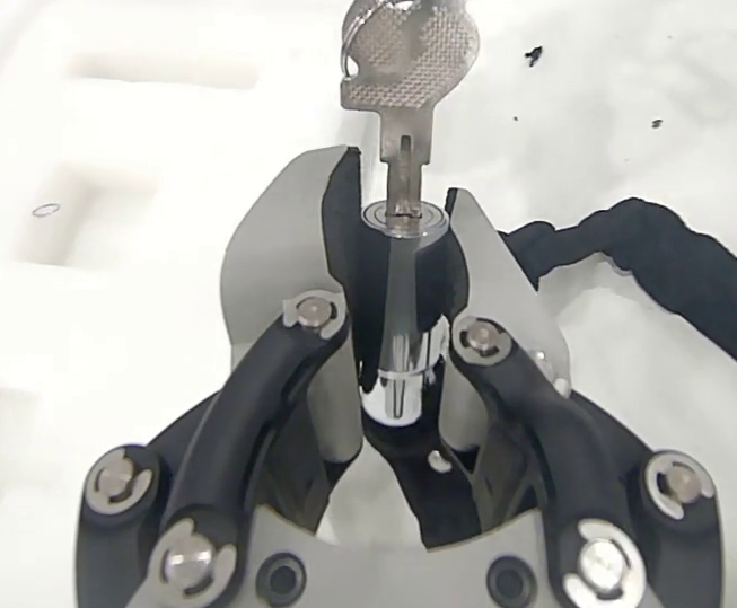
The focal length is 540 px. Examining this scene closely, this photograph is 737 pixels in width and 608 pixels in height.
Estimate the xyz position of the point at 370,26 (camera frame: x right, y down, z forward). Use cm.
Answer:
(0.0, -4.7, 8.6)

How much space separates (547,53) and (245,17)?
0.162 m

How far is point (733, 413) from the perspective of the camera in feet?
0.657

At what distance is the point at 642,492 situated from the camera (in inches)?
2.86

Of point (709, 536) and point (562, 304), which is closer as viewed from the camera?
point (709, 536)

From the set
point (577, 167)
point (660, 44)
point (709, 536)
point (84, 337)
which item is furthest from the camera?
point (660, 44)

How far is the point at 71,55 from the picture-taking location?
257 mm

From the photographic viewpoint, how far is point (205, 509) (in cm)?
6.9

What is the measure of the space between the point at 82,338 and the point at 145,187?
7.0 centimetres

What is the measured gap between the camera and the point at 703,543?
0.069 m

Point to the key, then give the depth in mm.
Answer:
(417, 45), 87 mm

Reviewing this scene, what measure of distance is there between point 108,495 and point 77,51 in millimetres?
263

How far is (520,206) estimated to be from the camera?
0.240m

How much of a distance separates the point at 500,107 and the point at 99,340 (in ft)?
0.677

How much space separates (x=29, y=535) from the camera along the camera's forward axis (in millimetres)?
180

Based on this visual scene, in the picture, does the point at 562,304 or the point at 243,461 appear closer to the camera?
the point at 243,461

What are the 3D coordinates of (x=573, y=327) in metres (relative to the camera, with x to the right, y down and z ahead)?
(0.082, 0.010, 0.217)

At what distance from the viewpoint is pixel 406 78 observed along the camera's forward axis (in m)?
0.090
